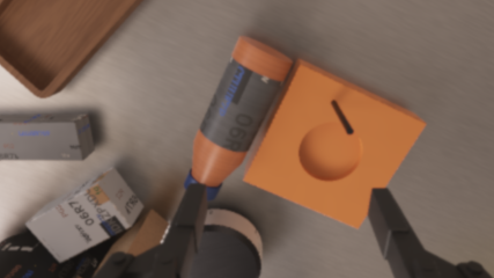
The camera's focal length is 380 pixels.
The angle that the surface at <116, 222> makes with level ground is 0 deg.
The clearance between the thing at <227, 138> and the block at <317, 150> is 0.5 cm.
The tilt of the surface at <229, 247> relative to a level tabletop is 0 deg.
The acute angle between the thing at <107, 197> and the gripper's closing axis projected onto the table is 31 deg.
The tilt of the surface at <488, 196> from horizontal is 0 deg.
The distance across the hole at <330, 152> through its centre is 5.1 cm.
